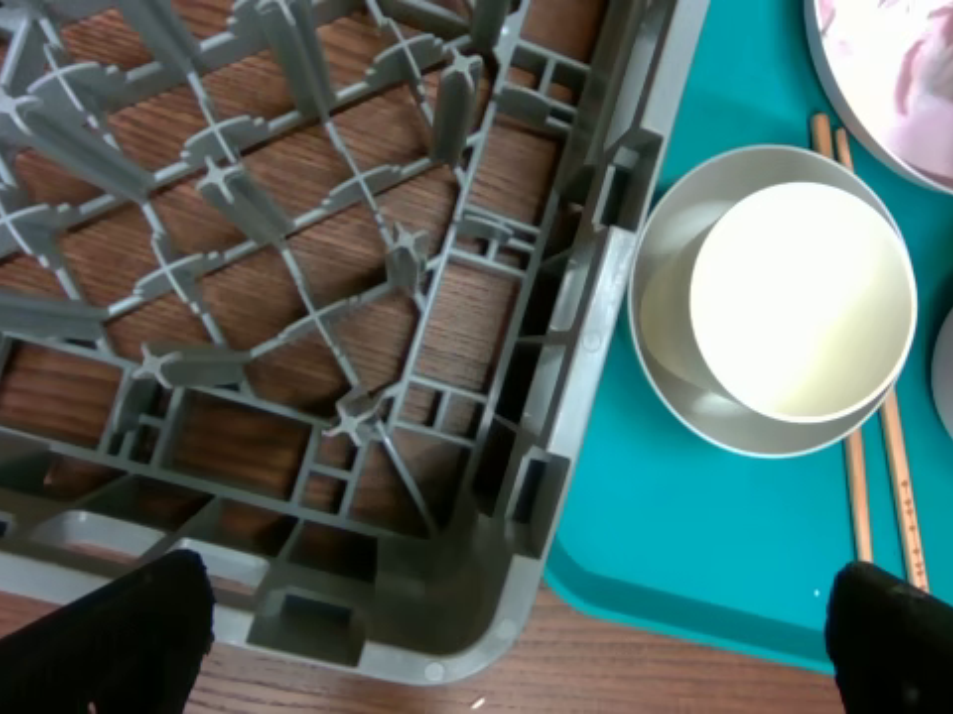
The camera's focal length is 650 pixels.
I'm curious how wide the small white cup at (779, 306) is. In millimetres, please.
80 mm.
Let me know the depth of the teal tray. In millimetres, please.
291 mm.
